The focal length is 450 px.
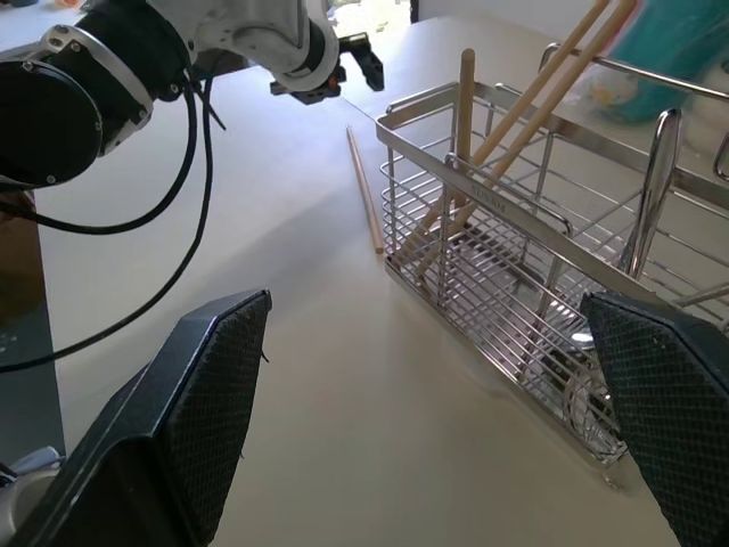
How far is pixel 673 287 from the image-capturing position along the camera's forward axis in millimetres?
334

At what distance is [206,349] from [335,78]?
0.380 m

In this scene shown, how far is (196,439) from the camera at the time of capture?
0.064 m

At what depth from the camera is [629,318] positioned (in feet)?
0.274

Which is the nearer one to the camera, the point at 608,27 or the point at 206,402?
the point at 206,402

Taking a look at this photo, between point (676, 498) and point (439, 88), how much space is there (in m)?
0.271

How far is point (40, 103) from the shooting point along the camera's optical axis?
0.206m

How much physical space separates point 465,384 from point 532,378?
4.4 centimetres

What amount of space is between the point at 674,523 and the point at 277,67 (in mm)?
355

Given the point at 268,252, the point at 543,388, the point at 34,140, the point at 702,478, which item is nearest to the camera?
the point at 702,478

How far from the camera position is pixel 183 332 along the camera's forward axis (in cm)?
7.5

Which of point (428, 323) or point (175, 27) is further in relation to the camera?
point (428, 323)

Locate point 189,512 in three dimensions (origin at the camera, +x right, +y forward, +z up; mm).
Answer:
(-24, 63, -33)

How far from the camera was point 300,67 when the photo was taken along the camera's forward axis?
0.350 m

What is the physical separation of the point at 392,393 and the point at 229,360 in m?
0.232

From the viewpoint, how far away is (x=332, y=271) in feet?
1.254

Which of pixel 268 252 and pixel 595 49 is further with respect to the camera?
pixel 268 252

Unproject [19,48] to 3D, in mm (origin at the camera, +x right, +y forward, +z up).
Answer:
(-167, 217, 111)

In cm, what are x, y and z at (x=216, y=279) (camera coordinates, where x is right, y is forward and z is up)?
(-12.2, 38.4, -0.5)

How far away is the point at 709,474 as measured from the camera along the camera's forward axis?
0.064m

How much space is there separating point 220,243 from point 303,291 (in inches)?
4.20

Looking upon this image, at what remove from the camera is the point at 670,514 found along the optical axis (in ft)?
0.233

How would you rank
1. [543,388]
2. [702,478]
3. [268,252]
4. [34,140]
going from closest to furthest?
[702,478]
[34,140]
[543,388]
[268,252]
